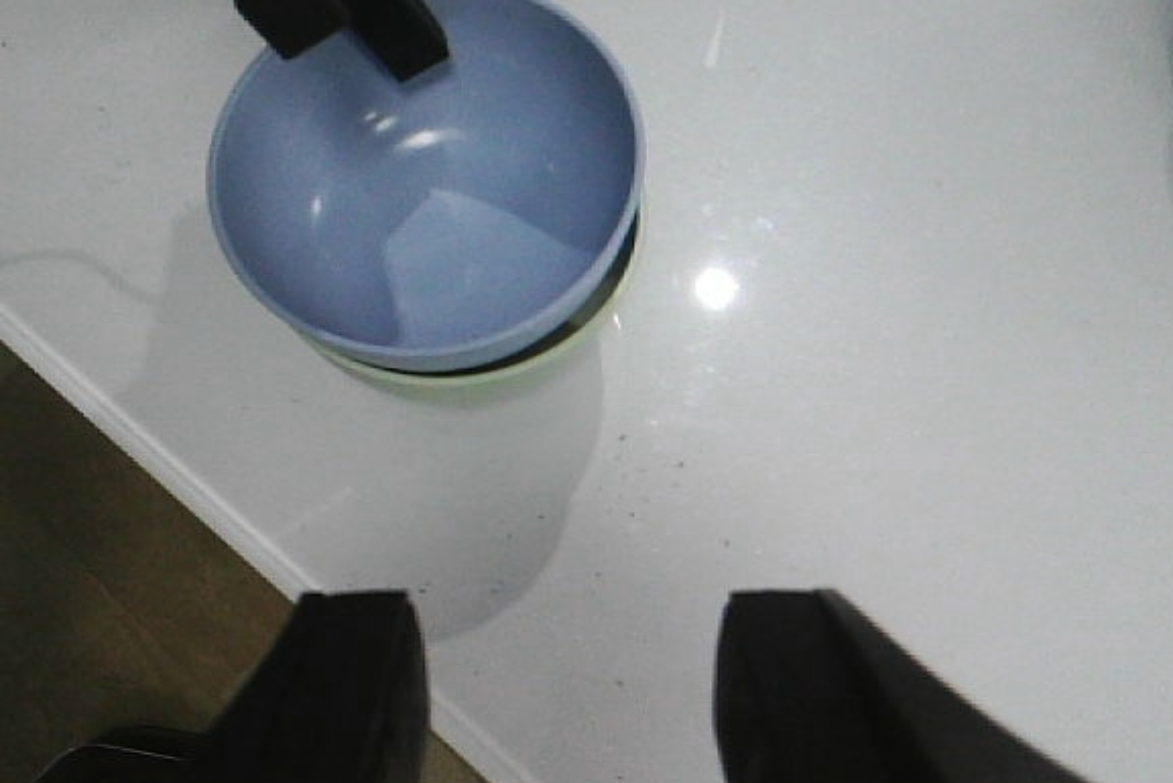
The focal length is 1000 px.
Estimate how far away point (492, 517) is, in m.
0.359
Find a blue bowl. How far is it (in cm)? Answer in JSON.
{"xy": [427, 222], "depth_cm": 38.9}
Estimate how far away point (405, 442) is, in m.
0.371
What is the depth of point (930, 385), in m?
0.380
